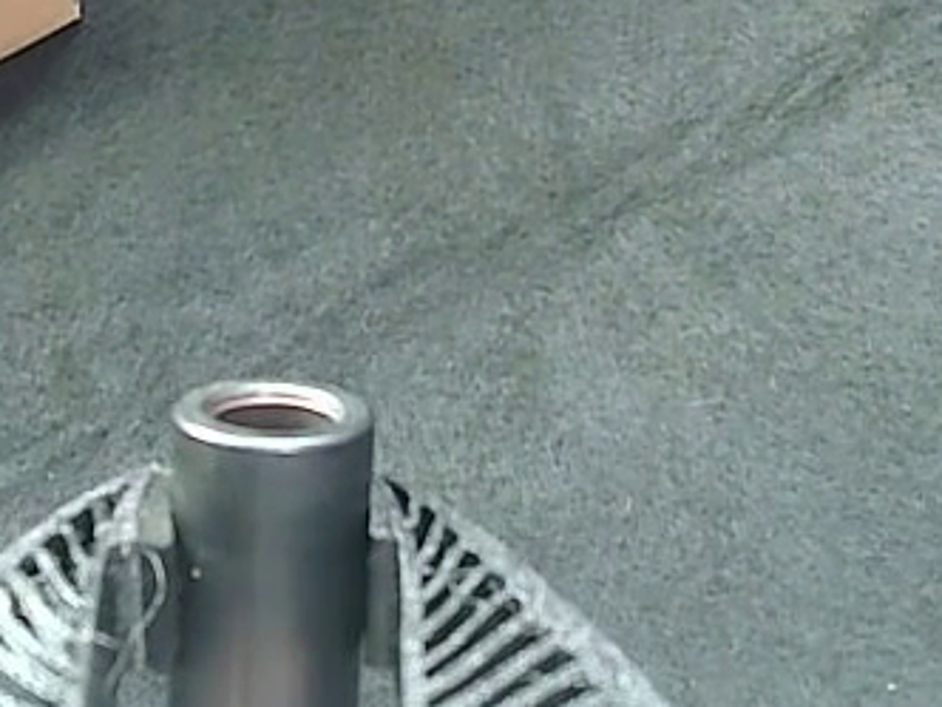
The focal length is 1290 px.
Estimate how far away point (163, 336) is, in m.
0.236
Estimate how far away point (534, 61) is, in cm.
24.2
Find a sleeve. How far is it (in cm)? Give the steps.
Location: (262, 623)
Endpoints: (170, 581), (368, 599)
Apparent span = sqrt((368 - 170)**2 + (599 - 581)**2) = 199 px
Physical span ~ 1.9 cm
Distance = focal length * physical span / apparent span = 1290 * 1.9 / 199 = 12.3 cm
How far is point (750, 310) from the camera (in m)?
0.203
